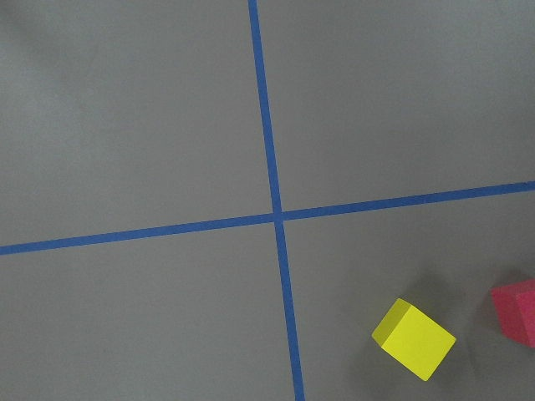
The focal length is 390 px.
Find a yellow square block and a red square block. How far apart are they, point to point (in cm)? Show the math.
Yellow square block: pixel (405, 333), depth ≈ 36.1 cm
Red square block: pixel (513, 300), depth ≈ 36.7 cm
Offset across the image ≈ 10.9 cm
Depth offset = 36.7 - 36.1 = 0.6 cm
Straight-line distance = √(offset across the image² + depth offset²) = √(10.9² + 0.6²) = 10.9 cm
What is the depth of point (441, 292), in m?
0.411
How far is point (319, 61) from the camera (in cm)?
44.6
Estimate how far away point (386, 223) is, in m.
0.422
